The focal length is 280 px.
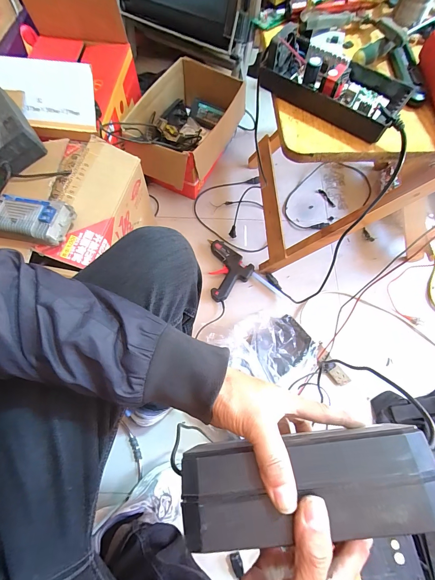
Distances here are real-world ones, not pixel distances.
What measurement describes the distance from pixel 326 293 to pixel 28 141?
0.850 meters

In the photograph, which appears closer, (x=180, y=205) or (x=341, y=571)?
(x=341, y=571)

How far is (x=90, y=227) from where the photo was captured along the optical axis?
60.3 centimetres

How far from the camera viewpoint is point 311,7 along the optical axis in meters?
0.418

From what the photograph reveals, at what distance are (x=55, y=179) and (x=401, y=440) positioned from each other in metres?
0.737

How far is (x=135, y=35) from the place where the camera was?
40.63 inches

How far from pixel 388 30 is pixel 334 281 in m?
0.619

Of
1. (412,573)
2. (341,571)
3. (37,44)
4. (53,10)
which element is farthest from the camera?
(37,44)

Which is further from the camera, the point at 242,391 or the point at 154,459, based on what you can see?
the point at 154,459

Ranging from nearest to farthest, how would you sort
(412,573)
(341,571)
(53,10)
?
1. (341,571)
2. (412,573)
3. (53,10)

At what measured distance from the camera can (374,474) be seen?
22.4cm

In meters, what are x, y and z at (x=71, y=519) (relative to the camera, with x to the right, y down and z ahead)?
(-0.144, 0.227, 0.279)

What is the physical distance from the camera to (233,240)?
0.929 metres

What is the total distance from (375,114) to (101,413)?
0.495 m

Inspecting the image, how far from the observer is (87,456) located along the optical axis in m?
0.308

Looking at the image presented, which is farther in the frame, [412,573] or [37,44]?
[37,44]

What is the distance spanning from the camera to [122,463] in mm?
690

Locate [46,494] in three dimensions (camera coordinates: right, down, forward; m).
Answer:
(-0.167, 0.201, 0.277)

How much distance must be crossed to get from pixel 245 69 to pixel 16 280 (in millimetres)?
1107

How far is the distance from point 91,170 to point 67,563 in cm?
65.5

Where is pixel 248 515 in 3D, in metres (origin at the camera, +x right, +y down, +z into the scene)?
(0.025, 0.183, 0.229)

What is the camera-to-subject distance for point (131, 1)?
0.895m

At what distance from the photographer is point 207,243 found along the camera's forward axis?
91.9 cm
